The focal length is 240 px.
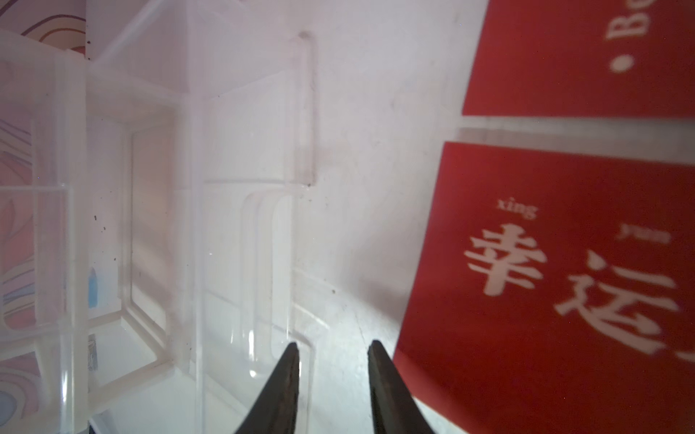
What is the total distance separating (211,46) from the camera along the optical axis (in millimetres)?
185

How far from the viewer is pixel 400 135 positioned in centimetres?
10.4

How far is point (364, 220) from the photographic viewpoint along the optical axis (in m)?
0.12

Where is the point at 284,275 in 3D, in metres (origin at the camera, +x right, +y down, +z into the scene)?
(-0.031, 0.033, 0.147)

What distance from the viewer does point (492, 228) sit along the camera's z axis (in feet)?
0.28

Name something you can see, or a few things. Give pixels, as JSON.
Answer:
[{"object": "pulled-out clear drawer", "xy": [240, 131]}]

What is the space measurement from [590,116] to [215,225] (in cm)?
20.6

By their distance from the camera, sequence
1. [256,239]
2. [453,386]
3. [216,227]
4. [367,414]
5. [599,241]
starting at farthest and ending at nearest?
[216,227] → [256,239] → [367,414] → [453,386] → [599,241]

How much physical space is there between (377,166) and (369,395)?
101mm

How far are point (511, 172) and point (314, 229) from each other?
89mm

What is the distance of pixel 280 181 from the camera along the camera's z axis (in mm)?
145

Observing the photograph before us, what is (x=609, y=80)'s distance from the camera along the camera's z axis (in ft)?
0.23

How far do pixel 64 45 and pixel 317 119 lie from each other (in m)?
0.64

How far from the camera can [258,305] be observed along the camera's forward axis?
16.1cm

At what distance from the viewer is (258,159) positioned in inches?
6.13

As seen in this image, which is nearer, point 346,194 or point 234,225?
point 346,194

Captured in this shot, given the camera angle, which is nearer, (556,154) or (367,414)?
(556,154)

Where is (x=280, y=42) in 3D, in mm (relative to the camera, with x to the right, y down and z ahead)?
(-32, -95, 142)
